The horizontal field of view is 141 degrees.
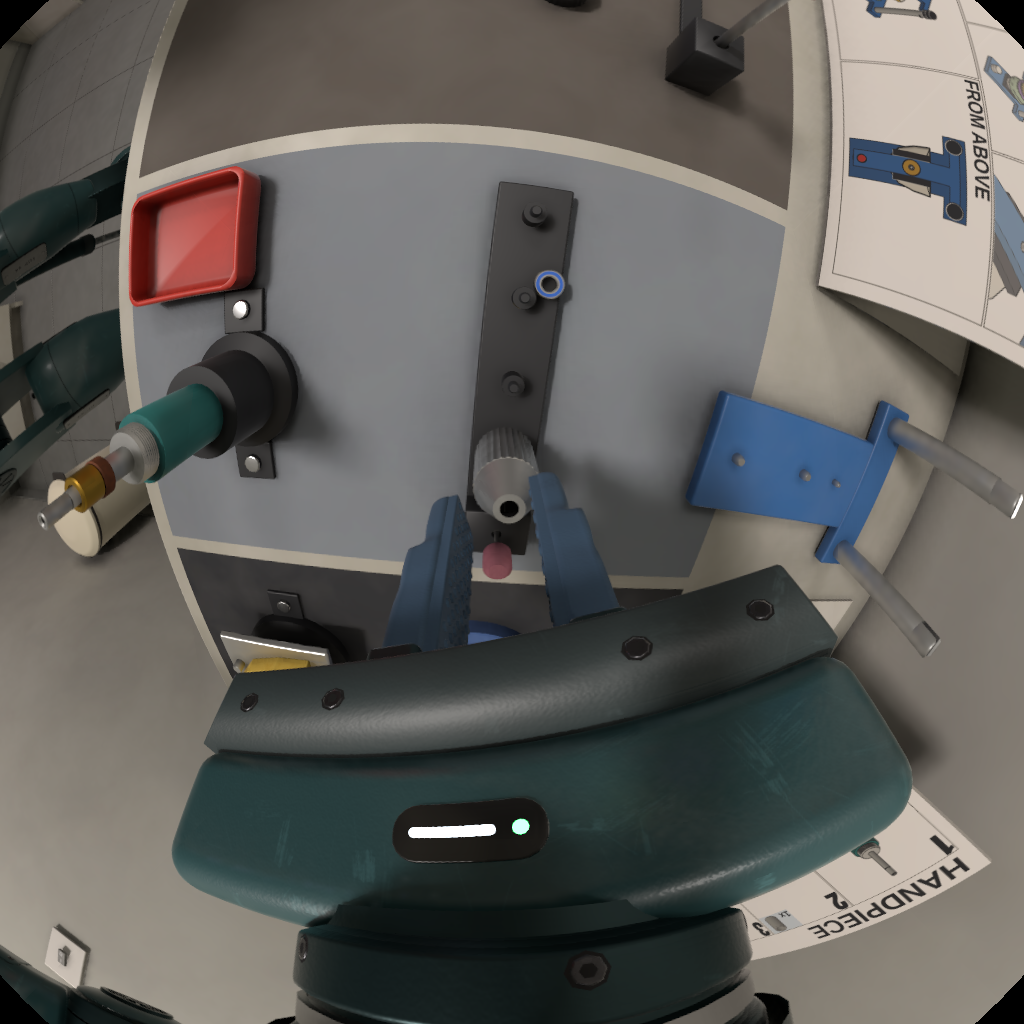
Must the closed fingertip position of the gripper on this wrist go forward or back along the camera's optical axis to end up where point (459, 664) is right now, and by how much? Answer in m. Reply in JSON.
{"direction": "back", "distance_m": 0.090}

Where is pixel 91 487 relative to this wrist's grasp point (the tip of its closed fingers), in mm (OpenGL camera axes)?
(-119, 6, 75)

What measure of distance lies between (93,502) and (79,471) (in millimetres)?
11

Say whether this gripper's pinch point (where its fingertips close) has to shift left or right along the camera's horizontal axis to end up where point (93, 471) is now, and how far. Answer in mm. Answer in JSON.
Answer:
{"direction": "left", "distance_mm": 121}

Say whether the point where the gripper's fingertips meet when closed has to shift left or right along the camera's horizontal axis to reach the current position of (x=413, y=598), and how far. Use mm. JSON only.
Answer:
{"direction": "left", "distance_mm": 20}

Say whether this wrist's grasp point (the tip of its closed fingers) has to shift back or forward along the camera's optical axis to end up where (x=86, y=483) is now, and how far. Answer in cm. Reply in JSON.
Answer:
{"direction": "back", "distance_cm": 7.7}

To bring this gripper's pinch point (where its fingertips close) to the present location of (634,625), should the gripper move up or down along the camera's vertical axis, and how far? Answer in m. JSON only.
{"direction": "down", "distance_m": 0.019}

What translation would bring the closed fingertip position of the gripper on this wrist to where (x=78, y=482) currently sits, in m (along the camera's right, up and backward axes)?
(-0.120, 0.007, 0.080)

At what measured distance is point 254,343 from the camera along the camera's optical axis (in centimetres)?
15.9

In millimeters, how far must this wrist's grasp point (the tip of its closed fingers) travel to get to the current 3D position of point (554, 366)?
78

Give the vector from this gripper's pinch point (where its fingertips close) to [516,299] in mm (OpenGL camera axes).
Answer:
(6, 84, 0)

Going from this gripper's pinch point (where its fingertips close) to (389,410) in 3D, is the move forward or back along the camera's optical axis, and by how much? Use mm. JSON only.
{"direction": "forward", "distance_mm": 38}

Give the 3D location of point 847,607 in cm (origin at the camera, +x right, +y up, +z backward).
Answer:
(30.7, -8.7, -28.7)

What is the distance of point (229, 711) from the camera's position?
62mm

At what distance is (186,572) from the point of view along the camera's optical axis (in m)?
0.23

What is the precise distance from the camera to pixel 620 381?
0.622 feet

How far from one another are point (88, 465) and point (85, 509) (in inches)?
0.54

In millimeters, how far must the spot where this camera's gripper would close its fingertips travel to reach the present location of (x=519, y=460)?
20

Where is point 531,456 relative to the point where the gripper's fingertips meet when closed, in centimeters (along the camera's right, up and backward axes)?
(1.3, 2.1, -1.8)
